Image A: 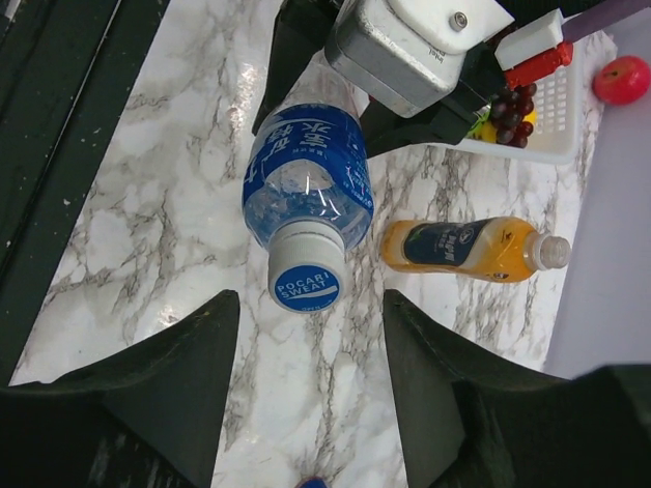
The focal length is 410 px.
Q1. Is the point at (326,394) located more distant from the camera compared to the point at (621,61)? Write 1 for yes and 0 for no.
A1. 0

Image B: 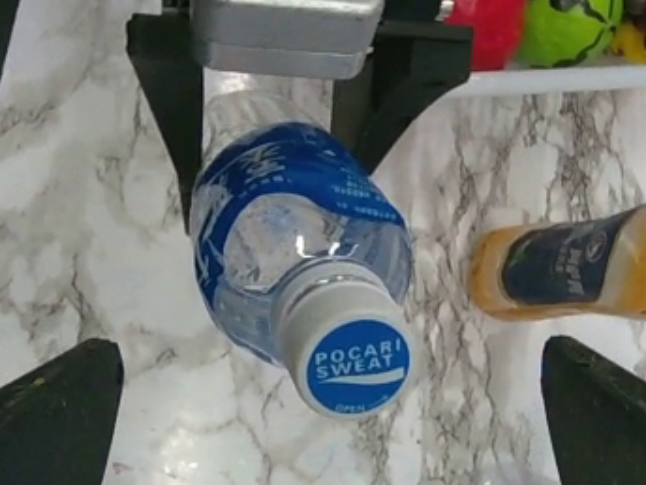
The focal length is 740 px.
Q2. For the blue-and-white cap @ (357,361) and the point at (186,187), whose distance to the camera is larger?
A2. The point at (186,187).

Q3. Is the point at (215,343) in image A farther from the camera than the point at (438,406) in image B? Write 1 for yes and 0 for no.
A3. 0

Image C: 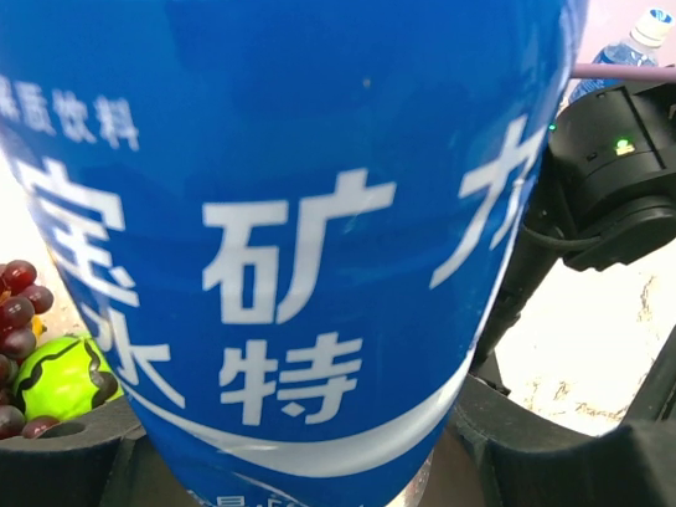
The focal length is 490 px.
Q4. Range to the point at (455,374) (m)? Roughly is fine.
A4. 0.07 meters.

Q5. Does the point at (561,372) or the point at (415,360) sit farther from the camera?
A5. The point at (561,372).

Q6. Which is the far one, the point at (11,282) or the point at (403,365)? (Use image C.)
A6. The point at (11,282).

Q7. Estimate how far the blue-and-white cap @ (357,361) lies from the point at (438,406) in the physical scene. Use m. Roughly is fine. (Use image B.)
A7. 0.35 meters.

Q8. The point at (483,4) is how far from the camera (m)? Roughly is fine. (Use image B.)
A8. 0.43 meters.

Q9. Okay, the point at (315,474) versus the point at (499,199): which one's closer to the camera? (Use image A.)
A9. The point at (315,474).

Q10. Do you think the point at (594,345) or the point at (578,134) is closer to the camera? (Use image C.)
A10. The point at (578,134).

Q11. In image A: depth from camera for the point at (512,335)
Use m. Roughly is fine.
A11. 0.63 meters.

